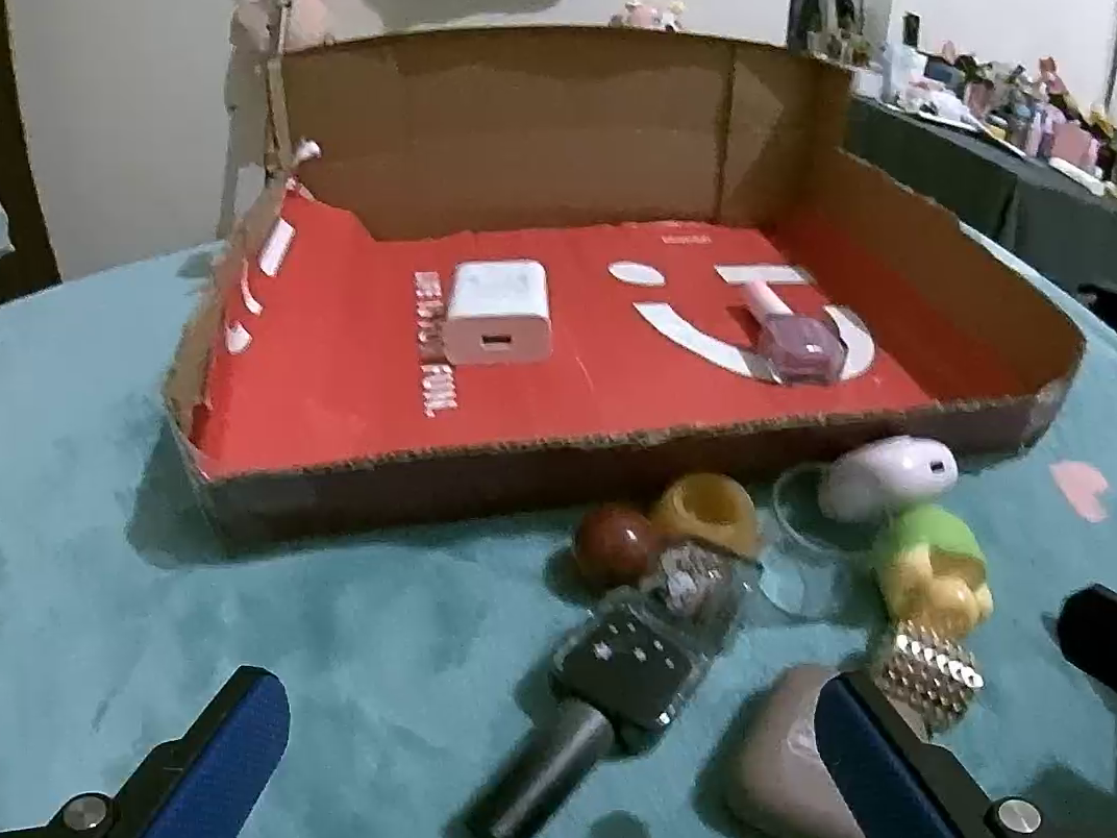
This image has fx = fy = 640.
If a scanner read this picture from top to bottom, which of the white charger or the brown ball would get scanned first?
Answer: the white charger
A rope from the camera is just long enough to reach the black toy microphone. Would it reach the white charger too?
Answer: no
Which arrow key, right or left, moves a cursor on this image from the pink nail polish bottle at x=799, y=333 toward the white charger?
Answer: left
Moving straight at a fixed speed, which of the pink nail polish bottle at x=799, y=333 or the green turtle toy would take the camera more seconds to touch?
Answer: the pink nail polish bottle
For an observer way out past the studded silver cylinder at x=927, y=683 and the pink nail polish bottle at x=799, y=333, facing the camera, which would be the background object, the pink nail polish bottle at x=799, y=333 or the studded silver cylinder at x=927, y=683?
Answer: the studded silver cylinder
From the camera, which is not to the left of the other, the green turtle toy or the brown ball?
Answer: the green turtle toy
